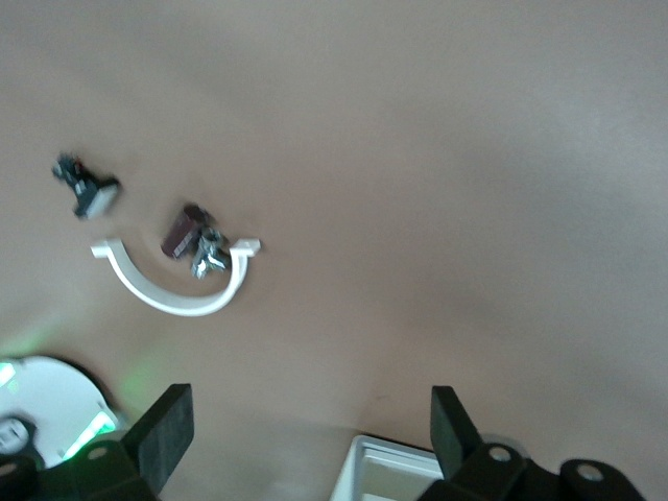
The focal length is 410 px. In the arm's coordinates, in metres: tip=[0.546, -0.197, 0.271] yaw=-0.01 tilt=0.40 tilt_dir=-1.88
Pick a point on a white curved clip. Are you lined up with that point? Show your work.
White curved clip: pixel (180, 305)
Going straight down, the gripper lands at: (359, 192)
Gap right in the image ≈ -0.219 m
Gap up in the image ≈ -0.148 m
Image right, in the arm's axes = (cos(yaw), sin(yaw)) = (cos(-0.01), sin(-0.01)) = (1.000, -0.010)
Image up, in the arm's axes = (-sin(yaw), cos(yaw)) = (0.010, 1.000)
Move = gap right × image right + gap up × image up = -0.219 × (1.000, -0.010) + (-0.148) × (0.010, 1.000) = (-0.220, -0.146) m
Target = tip + move = (0.546, -0.197) + (-0.220, -0.146) = (0.326, -0.343) m
Distance to move = √((-0.220)² + (-0.146)²) = 0.264 m
Lined up (within 0.02 m)? 0.264 ≥ 0.02, so no
